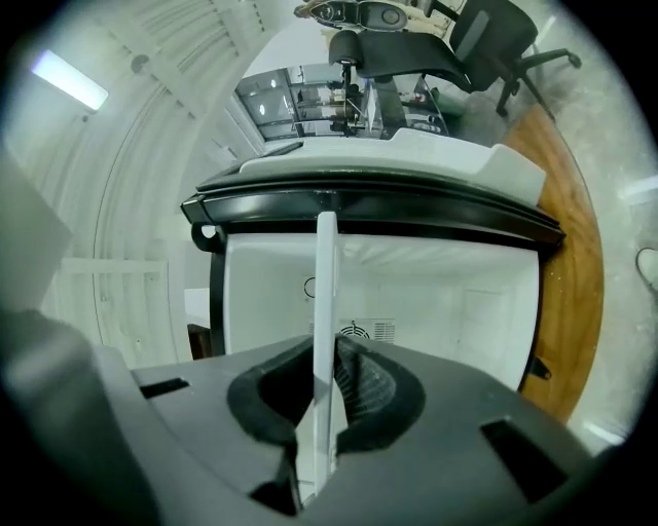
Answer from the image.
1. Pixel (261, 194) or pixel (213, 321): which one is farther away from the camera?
Pixel (213, 321)
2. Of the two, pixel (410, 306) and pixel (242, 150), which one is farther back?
Pixel (242, 150)
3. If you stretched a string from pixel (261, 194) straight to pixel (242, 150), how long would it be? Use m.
7.468 m
